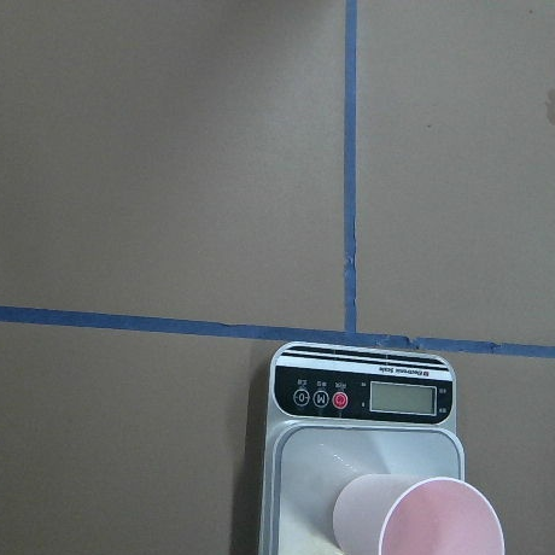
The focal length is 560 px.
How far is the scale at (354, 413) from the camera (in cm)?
41.1
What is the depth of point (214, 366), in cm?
40.1
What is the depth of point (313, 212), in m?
0.438
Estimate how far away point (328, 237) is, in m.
0.439
